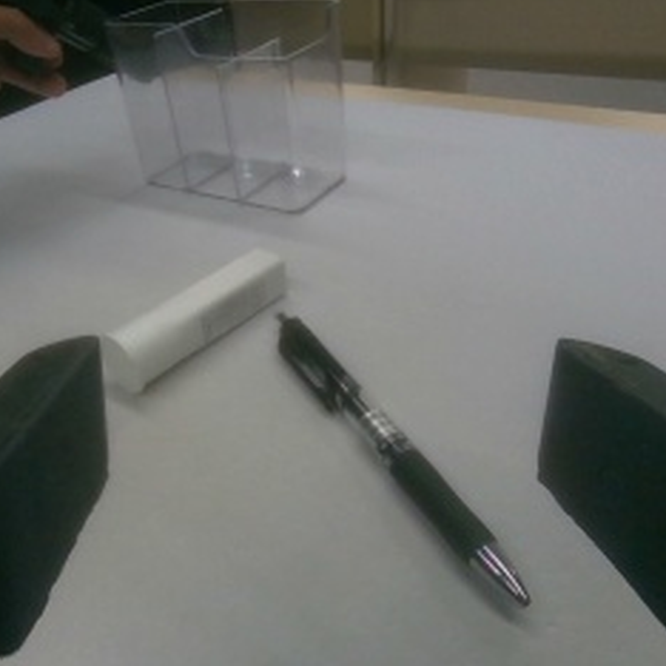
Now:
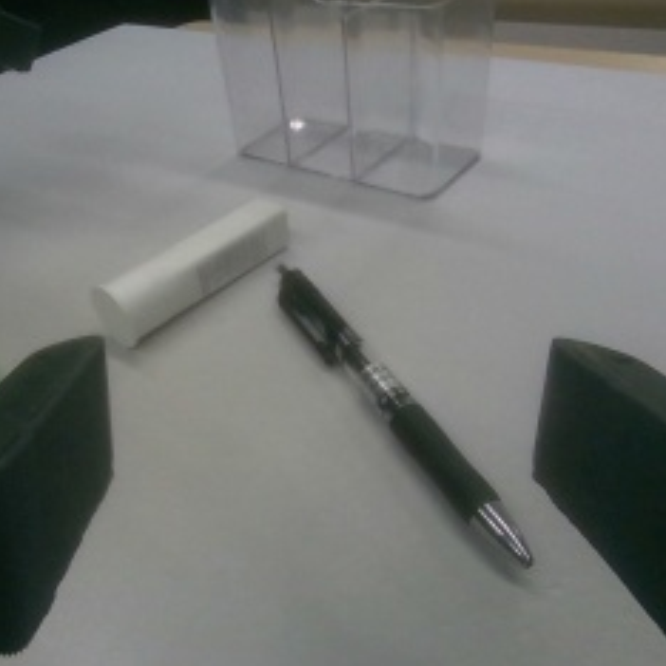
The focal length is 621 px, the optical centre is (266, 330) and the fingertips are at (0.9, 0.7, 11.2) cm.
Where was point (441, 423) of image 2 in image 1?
[438, 467]
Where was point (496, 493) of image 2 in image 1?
[493, 535]
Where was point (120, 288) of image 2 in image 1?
[128, 337]
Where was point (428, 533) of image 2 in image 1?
[428, 574]
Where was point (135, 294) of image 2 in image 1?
[141, 342]
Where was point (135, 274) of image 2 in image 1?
[140, 323]
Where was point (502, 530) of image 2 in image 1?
[499, 571]
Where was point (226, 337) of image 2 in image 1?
[229, 383]
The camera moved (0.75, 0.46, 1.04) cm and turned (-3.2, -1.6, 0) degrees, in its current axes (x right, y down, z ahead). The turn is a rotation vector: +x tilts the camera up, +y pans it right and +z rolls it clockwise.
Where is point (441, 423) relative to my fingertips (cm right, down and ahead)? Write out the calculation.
Match in image 1: (438, 467)
Lens distortion: small
Without the rotation = (438, 467) rotated by (3.2, 1.6, 0) degrees = (455, 432)
Shift in x = 455 - 441 = 14 px
Pixels from centre = 455 - 266 = 189 px
Depth = (focal length * move right - pixels from centre * move ahead) / shift = (621 * 0.75 - 189 * 1.04) / 14 = (465.75 - 196.56) / 14 = 269.19 / 14 = 19.2 cm
Right of the camera = (x - centre x) * depth / focal length = (441 - 266) * 19.2 / 621 = 5.4 cm
Down from the camera = (y - centre y) * depth / focal length = (423 - 330) * 19.2 / 621 = 2.9 cm
From the fingertips = (right, down, depth) - fingertips = (5.4, 2.9, 19.2) - (0.9, 0.7, 11.2) = (4.5, 2.2, 8.0) cm
If I closed now, would that point be between the fingertips? no
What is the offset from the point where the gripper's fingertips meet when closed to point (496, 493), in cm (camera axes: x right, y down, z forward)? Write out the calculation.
Match in image 1: (493, 535)
Lens distortion: small
Without the rotation = (493, 535) rotated by (3.2, 1.6, 0) degrees = (509, 499)
Shift in x = 509 - 496 = 13 px
Pixels from centre = 509 - 266 = 243 px
Depth = (focal length * move right - pixels from centre * move ahead) / shift = (621 * 0.75 - 243 * 1.04) / 13 = (465.75 - 252.72) / 13 = 213.03 / 13 = 16.4 cm
Right of the camera = (x - centre x) * depth / focal length = (496 - 266) * 16.4 / 621 = 6.1 cm
Down from the camera = (y - centre y) * depth / focal length = (493 - 330) * 16.4 / 621 = 4.3 cm
From the fingertips = (right, down, depth) - fingertips = (6.1, 4.3, 16.4) - (0.9, 0.7, 11.2) = (5.2, 3.6, 5.2) cm
If I closed now, would that point be between the fingertips? no
